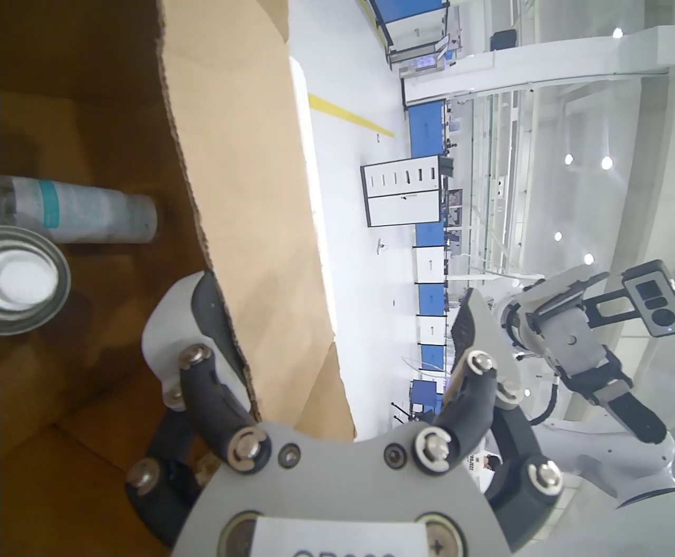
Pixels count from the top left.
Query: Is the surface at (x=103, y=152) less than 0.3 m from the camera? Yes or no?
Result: yes
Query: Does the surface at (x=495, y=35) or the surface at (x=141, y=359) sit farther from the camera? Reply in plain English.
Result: The farther one is the surface at (x=495, y=35).
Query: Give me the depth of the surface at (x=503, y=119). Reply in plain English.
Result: It's roughly 4.88 m from the lens.
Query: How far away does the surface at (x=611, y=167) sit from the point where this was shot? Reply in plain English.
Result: Close to 3.66 m.
